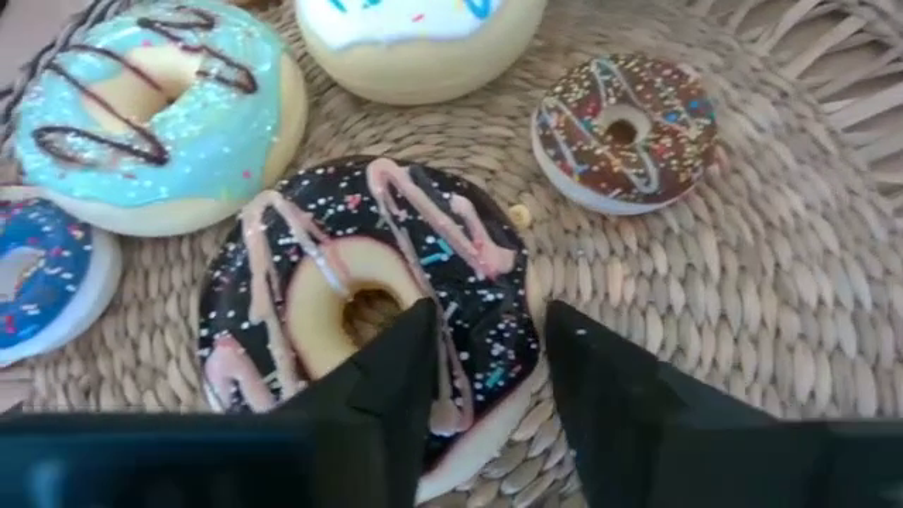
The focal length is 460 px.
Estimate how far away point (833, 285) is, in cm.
11.8
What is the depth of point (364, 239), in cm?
10.1
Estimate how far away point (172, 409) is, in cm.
12.9
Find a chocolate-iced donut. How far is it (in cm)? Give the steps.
Pixel: (625, 131)
Edge pixels: (532, 134), (716, 134)
Size in pixels = 716 − 532 = 184 px
Real size ≈ 4.7 cm
Distance from the camera = focal length × real size / size in pixels = 460 × 4.7 / 184 = 11.8 cm
